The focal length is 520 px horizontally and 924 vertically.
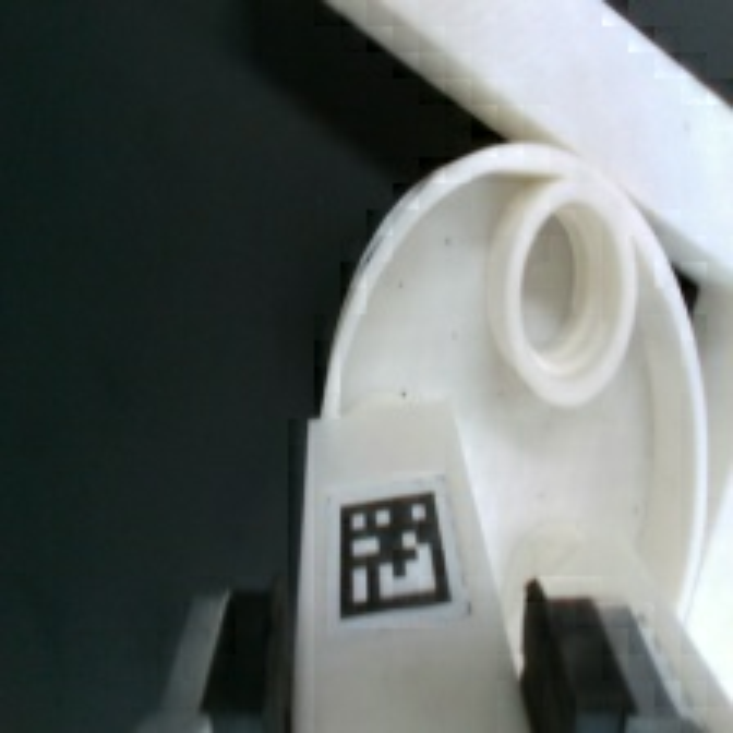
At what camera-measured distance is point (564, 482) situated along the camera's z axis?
6.16 inches

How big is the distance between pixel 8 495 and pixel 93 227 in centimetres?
5.3

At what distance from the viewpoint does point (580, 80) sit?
12.4 cm

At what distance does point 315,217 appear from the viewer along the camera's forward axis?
0.500ft

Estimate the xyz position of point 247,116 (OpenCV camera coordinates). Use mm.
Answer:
(-36, -39, 148)

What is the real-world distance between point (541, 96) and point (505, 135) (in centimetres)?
2.3

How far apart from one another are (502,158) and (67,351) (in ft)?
0.41

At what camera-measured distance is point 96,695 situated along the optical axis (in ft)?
0.54

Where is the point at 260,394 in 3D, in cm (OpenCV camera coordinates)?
(-3.4, 0.6, 15.7)

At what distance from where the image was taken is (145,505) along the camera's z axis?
0.16 metres

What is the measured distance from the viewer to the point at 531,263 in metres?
0.15

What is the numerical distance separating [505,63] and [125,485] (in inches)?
5.00

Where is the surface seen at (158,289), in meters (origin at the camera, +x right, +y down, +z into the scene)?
(-0.062, -0.012, 0.152)

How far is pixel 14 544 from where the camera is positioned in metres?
0.16

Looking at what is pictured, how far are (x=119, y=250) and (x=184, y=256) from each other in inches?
0.72

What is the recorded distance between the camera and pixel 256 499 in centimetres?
16.0

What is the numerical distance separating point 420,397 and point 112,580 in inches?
3.92

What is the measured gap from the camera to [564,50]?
4.83 inches
